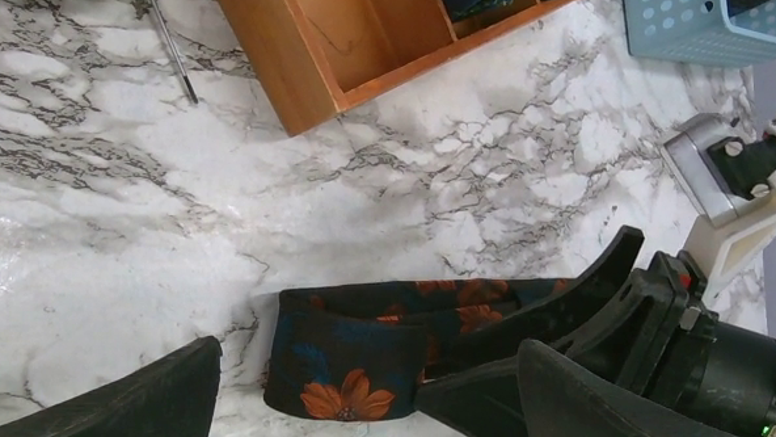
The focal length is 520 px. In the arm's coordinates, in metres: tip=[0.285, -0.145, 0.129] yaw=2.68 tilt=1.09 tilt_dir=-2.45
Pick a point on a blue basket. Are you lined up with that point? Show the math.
Blue basket: at (677, 3)
Where the gripper would land if lowered straight down: (226, 340)
Offset right in the image ≈ 0.351 m
Offset up in the image ≈ 0.273 m
Image right, in the arm's axes = (cos(yaw), sin(yaw)) = (cos(2.68), sin(2.68)) = (-0.895, 0.445)
Image up, in the arm's axes = (-sin(yaw), cos(yaw)) = (-0.445, -0.895)
Move = offset right × image right + offset up × image up = 0.351 × (-0.895, 0.445) + 0.273 × (-0.445, -0.895) = (-0.436, -0.088) m
New position = tip + move = (0.285, -0.145) + (-0.436, -0.088) = (-0.151, -0.233) m
Length of the move = √((-0.436)² + (-0.088)²) = 0.445 m
Lined up (within 0.02 m)? 0.445 ≥ 0.02, so no
